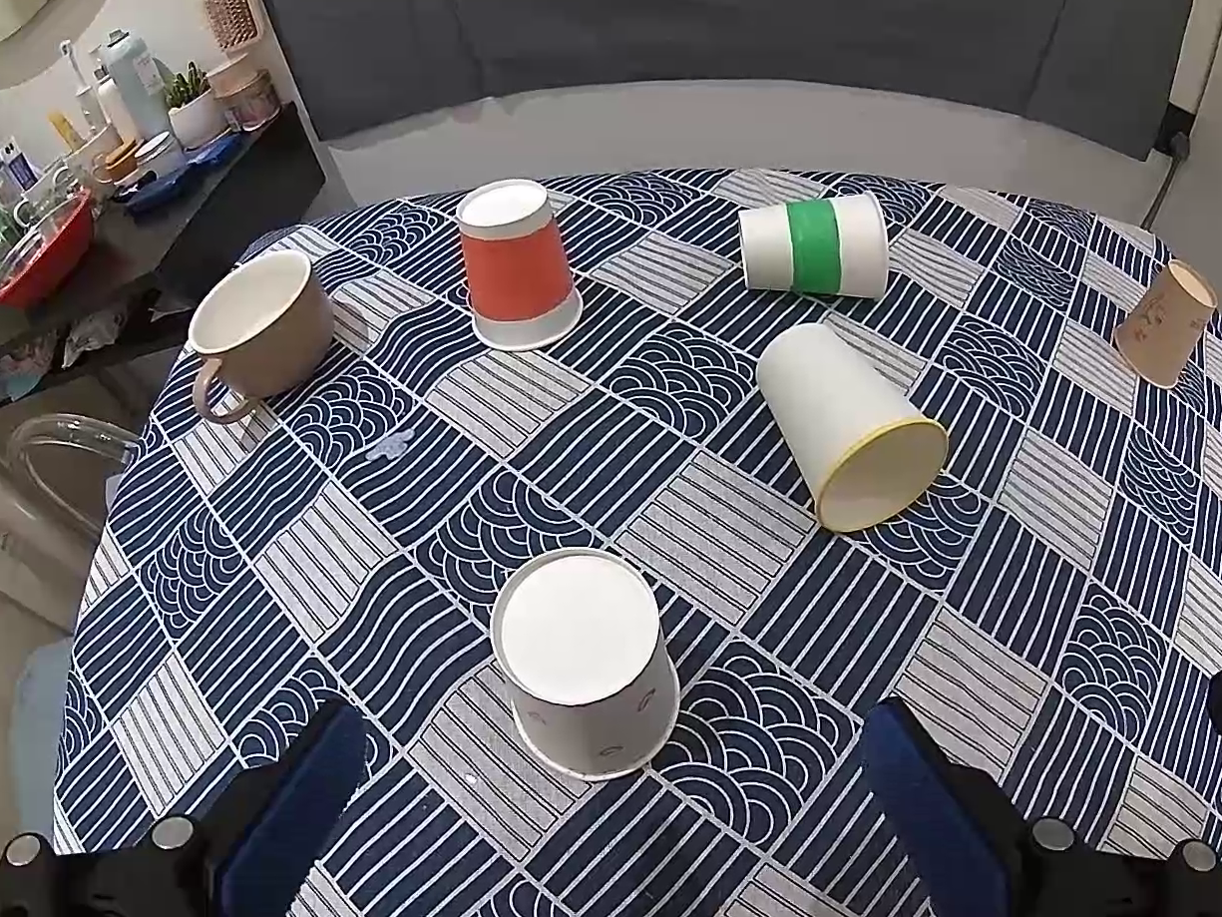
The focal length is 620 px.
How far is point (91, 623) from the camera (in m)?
0.308
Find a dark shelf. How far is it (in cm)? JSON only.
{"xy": [144, 252], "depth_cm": 43.2}
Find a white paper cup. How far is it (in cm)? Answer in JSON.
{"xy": [588, 666], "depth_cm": 18.7}
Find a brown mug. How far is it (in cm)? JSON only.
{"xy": [262, 326], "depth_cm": 32.4}
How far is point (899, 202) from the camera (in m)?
0.438
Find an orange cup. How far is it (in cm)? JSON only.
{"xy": [516, 265], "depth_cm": 32.9}
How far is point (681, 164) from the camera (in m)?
0.681
